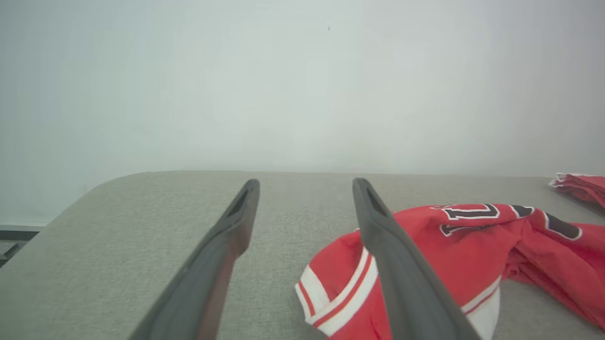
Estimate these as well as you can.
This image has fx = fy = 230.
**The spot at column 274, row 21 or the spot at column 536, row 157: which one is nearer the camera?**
The spot at column 274, row 21 is closer to the camera.

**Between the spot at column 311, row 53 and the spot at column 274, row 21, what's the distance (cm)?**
The distance is about 9.2 cm.

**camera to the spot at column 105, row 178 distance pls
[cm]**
56.7 cm or so.

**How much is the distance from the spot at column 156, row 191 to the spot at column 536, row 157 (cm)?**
That's roughly 96.1 cm.

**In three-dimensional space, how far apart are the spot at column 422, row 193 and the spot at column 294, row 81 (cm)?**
Estimated: 34.0 cm.

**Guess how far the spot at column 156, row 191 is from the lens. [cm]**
The spot at column 156, row 191 sits about 35.3 cm away.

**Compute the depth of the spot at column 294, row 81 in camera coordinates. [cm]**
49.4 cm or so.

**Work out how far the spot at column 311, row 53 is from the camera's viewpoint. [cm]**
Depth: 46.9 cm.

